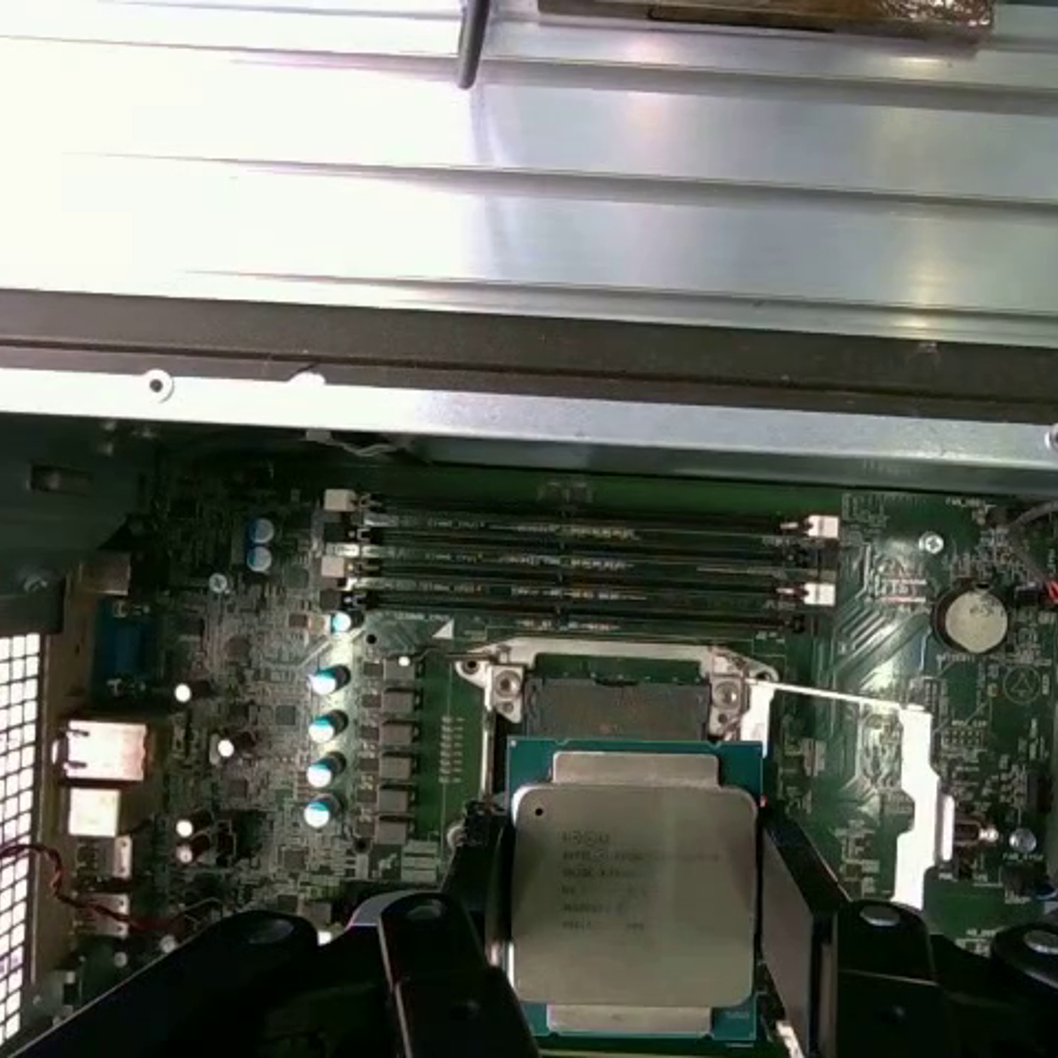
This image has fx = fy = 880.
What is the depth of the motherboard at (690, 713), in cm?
27.6
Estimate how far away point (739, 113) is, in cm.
30.8
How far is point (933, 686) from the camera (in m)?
0.284
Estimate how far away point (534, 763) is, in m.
0.153
